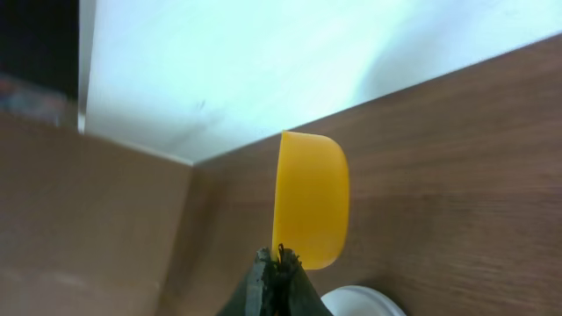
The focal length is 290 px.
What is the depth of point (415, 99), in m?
0.363
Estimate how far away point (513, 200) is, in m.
0.249
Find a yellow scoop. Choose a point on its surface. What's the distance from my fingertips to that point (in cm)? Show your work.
Where the fingertips would meet: pixel (277, 262), depth ≈ 9.5 cm
Yellow scoop: pixel (311, 215), depth ≈ 11.3 cm
Ahead = object depth − fingertip depth = 11.3 − 9.5 = 1.8 cm
Right of the fingertips ≈ 1.3 cm
Down from the fingertips ≈ -1.2 cm
Total distance = √(ahead² + right² + down²) = √(1.8² + 1.3² + (-1.2)²) = 2.5 cm
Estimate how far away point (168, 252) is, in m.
0.934
